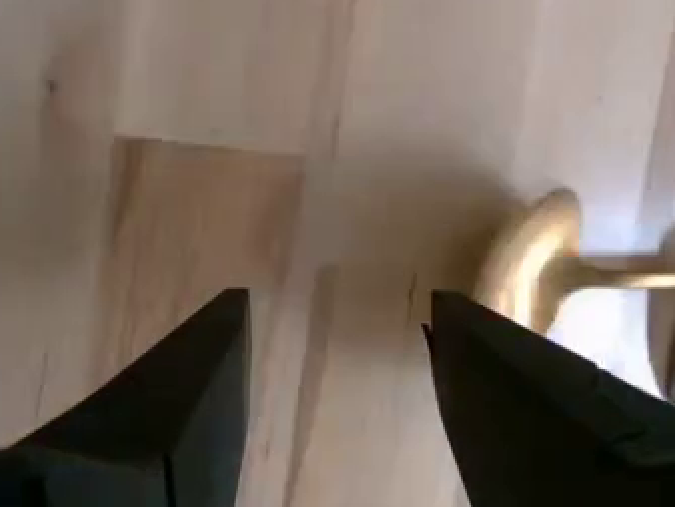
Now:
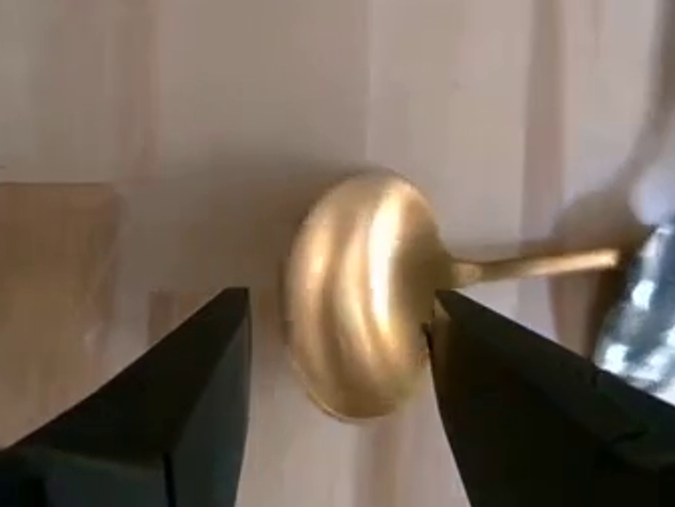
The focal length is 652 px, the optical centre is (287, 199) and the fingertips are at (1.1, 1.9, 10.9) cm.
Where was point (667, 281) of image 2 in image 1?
out of view
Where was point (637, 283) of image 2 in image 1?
out of view
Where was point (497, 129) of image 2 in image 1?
[626, 146]
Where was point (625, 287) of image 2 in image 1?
out of view
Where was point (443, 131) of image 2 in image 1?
[582, 142]
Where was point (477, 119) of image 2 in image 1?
[611, 135]
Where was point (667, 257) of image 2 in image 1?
out of view
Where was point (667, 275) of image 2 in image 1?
out of view
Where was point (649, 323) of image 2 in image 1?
out of view
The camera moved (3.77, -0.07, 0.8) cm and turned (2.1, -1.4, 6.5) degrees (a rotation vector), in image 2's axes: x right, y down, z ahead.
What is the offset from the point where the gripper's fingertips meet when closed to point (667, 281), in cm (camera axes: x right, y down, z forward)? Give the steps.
Match in image 1: out of view, so can't triangulate
Depth ≈ 16.0 cm
Right of the camera = (x − centre x) × depth ÷ focal length = (667 − 287) × 16.0 ÷ 652 = 9.3 cm
Down from the camera = (y − centre y) × depth ÷ focal length = (281 − 199) × 16.0 ÷ 652 = 2.0 cm
Offset = (right, down, depth) − fingertips = (9.3, 2.0, 16.0) − (1.1, 1.9, 10.9) = (8.2, 0.1, 5.1) cm
Between the fingers? no
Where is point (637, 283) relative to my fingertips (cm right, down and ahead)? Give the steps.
Match in image 1: out of view, so can't triangulate
Depth ≈ 15.8 cm
Right of the camera = (x − centre x) × depth ÷ focal length = (637 − 287) × 15.8 ÷ 652 = 8.5 cm
Down from the camera = (y − centre y) × depth ÷ focal length = (283 − 199) × 15.8 ÷ 652 = 2.0 cm
Offset = (right, down, depth) − fingertips = (8.5, 2.0, 15.8) − (1.1, 1.9, 10.9) = (7.4, 0.1, 4.9) cm
Between the fingers? no
